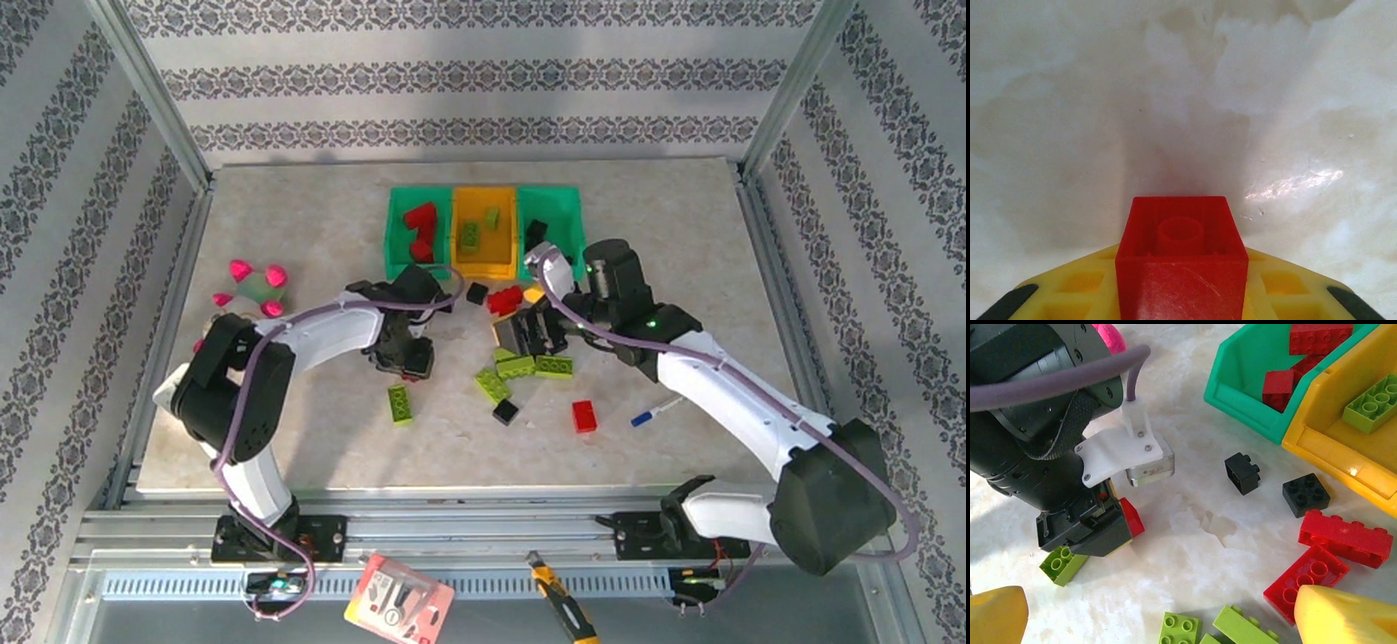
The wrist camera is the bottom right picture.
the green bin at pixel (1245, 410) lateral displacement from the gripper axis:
9.6 cm to the right
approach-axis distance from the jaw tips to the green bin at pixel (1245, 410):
26.2 cm
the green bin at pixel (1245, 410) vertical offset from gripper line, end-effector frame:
1.2 cm up
